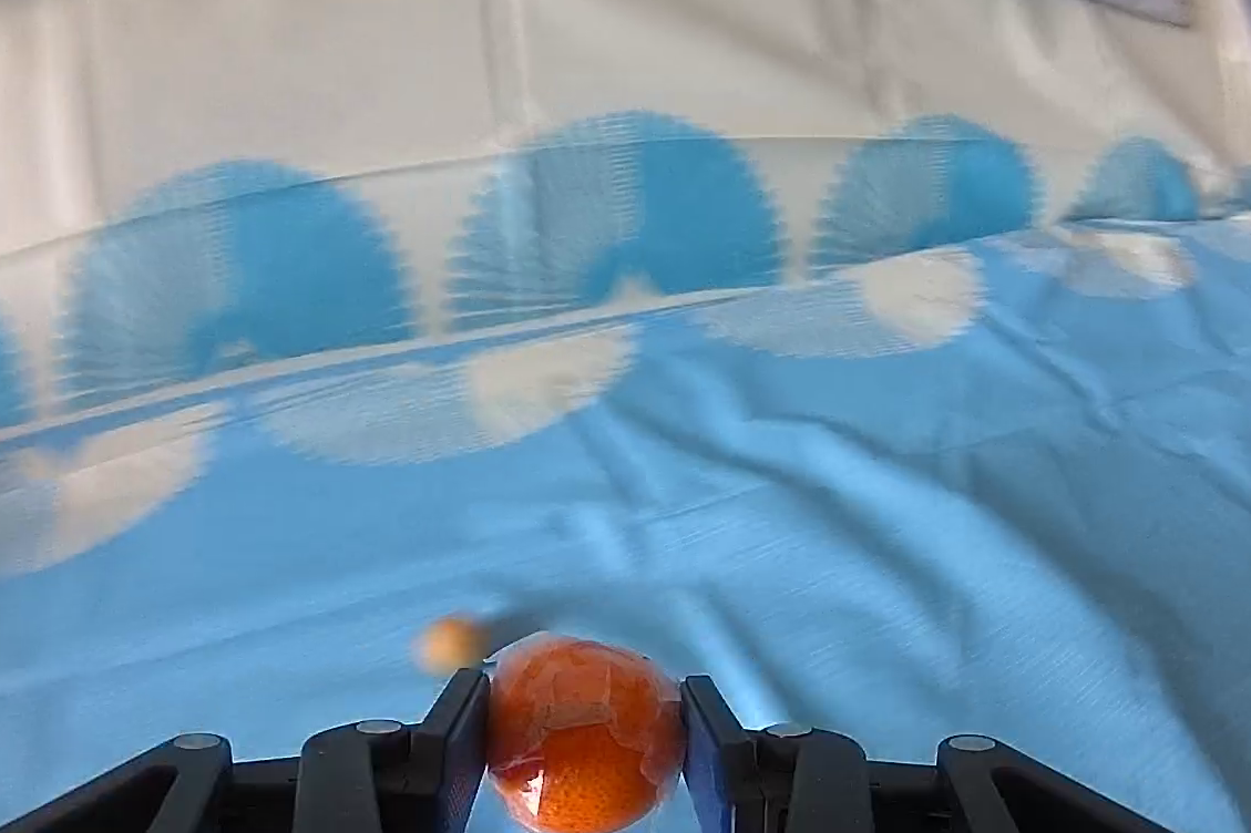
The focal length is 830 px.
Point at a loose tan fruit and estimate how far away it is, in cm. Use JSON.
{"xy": [450, 643], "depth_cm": 34.0}
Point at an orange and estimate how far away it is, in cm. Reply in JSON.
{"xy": [583, 753], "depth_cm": 12.1}
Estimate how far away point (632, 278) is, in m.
0.626
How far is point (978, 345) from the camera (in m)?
0.532
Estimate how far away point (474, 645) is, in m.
0.344
